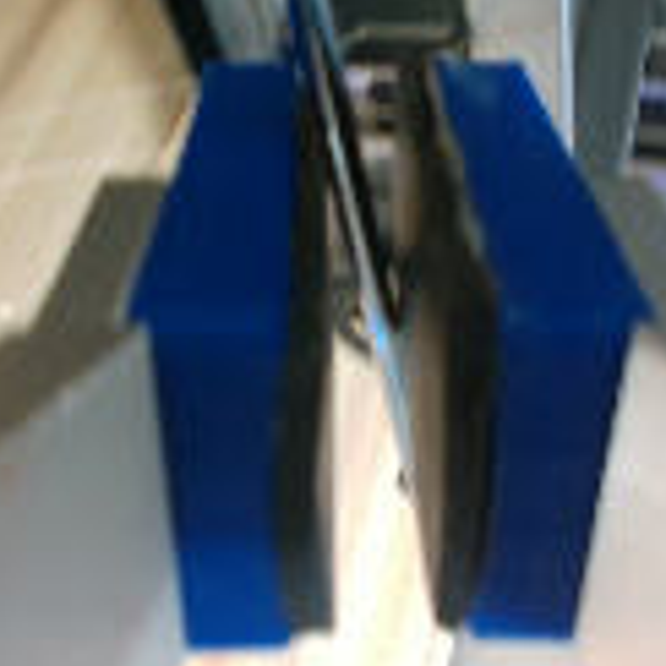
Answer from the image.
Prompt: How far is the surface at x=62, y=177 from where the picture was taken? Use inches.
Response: 6.3 inches

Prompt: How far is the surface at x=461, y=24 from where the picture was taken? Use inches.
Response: 6.9 inches

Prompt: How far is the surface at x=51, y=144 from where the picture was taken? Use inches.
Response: 6.2 inches

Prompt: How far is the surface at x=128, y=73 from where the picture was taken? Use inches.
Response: 6.8 inches

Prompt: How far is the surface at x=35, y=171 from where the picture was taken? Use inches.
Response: 6.1 inches

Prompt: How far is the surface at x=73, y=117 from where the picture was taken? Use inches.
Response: 6.3 inches

